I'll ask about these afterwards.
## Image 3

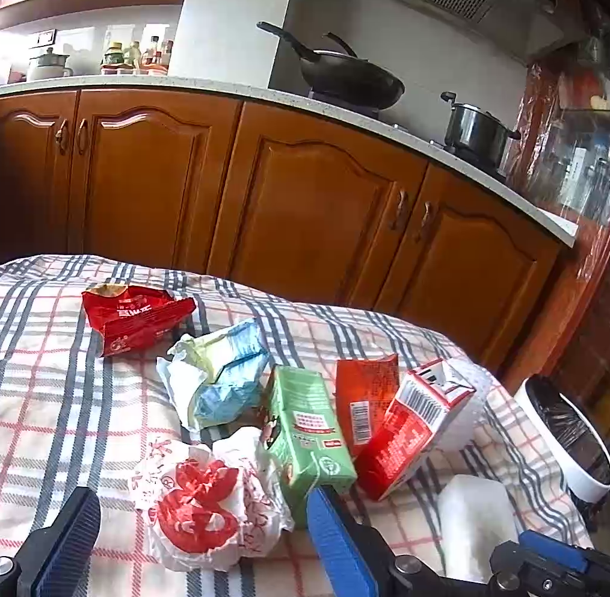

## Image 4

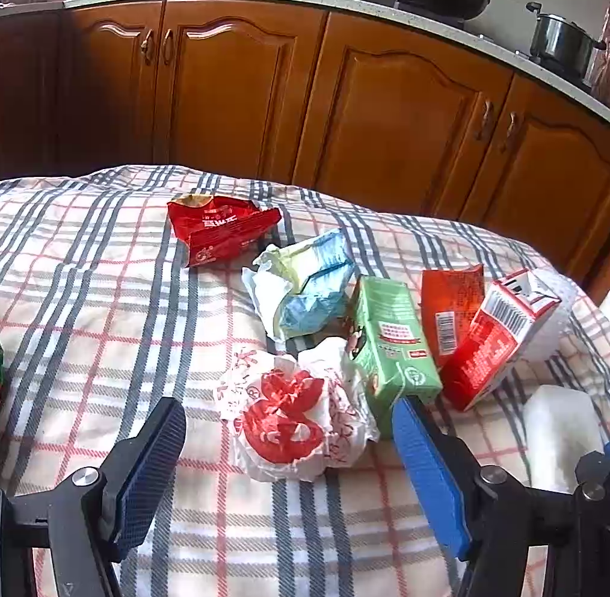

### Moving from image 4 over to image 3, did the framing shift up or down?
up

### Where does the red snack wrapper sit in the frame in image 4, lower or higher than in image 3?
higher

